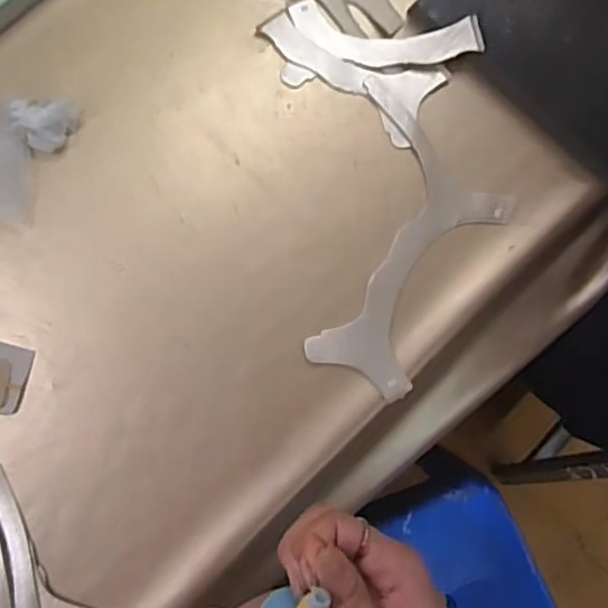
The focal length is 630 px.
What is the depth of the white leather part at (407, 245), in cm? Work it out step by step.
Opposite edges: (432, 148), (308, 361)
Real span ≈ 23.2 cm
Span in the image = sqrt((432 - 308)^2 + (361 - 148)^2) = 246 px
Depth = focal length * real span / span in the image = 630 * 23.2 / 246 = 59.4 cm
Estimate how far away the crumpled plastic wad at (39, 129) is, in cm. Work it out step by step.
Opposite edges: (9, 119), (80, 119)
Real span ≈ 6.8 cm
Span in the image = 80 - 9 = 71 px
Depth = focal length * real span / span in the image = 630 * 6.8 / 71 = 60.3 cm
